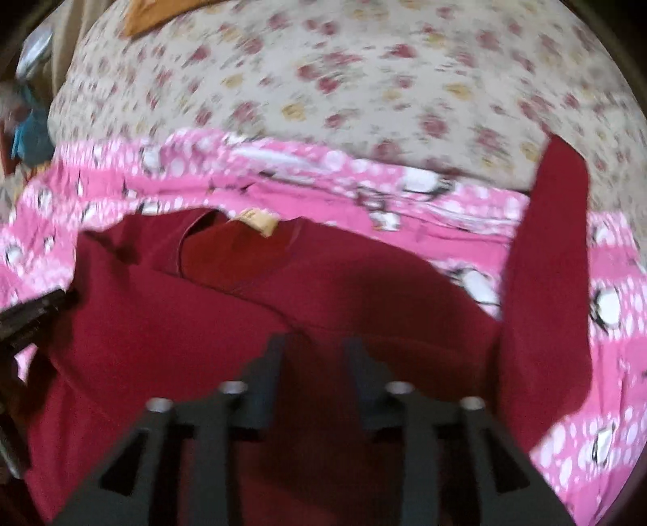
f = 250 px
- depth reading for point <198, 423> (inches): 2.4
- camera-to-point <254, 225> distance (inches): 8.3
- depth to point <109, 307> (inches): 5.3
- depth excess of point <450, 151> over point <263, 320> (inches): 1.3
